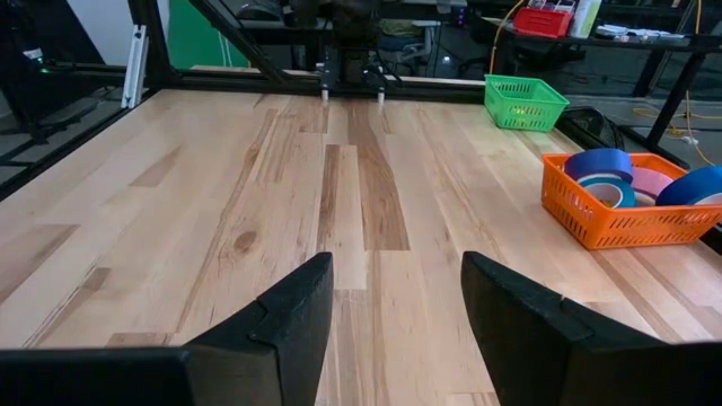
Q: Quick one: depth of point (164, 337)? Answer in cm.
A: Estimated at 24.7cm.
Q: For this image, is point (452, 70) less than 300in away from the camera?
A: Yes
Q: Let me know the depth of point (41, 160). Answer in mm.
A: Approximately 429mm.
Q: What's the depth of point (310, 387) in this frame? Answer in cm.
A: Its depth is about 8.1cm.
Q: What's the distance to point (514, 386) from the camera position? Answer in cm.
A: 7.7cm from the camera.
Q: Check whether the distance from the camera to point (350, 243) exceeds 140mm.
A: Yes
